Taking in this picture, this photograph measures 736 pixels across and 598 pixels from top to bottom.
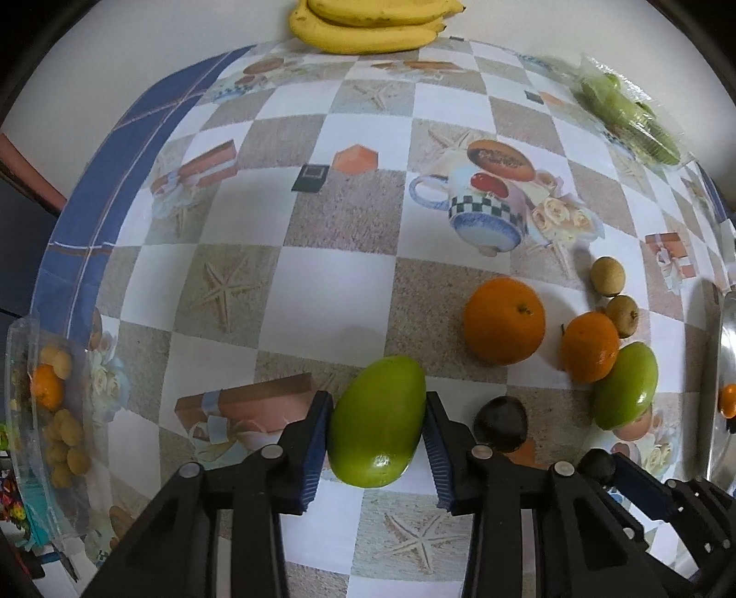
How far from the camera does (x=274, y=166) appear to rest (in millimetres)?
169

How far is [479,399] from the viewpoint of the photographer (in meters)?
0.134

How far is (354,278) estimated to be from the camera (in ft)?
0.493

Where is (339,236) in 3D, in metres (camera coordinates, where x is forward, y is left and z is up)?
(0.156, 0.019, 0.050)

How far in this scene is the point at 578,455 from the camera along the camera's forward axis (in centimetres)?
12.2

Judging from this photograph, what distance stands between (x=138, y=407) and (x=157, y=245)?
11.9 cm

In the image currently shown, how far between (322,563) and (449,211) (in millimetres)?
221

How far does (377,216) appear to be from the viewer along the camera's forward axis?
157 mm

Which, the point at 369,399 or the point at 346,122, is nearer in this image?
the point at 369,399

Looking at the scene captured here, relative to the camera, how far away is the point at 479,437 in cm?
11.9

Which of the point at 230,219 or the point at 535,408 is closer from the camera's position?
the point at 535,408

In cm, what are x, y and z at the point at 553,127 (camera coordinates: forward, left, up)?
(17.3, -16.6, 18.1)

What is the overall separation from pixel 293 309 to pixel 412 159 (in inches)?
4.90

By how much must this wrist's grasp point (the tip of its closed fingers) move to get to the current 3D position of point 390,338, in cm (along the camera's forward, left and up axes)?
(1.2, -0.9, 2.8)

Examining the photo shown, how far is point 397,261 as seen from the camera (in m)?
0.151

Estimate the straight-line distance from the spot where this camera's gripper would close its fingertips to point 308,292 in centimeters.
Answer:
6.5

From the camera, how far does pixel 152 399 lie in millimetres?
139

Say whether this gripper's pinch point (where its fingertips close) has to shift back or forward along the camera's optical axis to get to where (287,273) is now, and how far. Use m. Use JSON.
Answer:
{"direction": "forward", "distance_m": 0.022}

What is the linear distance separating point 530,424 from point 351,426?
0.327 feet

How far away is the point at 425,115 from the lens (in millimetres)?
175

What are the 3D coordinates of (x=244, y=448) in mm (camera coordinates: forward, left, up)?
(132, 70, -68)

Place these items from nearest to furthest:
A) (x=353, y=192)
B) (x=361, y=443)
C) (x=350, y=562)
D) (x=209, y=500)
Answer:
(x=209, y=500)
(x=361, y=443)
(x=350, y=562)
(x=353, y=192)

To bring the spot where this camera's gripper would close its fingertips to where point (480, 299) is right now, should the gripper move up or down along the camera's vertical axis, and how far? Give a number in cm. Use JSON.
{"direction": "up", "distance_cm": 4.5}

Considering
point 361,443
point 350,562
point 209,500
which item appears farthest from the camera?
point 350,562

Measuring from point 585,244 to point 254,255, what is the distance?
218 mm

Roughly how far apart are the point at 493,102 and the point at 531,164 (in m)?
0.083
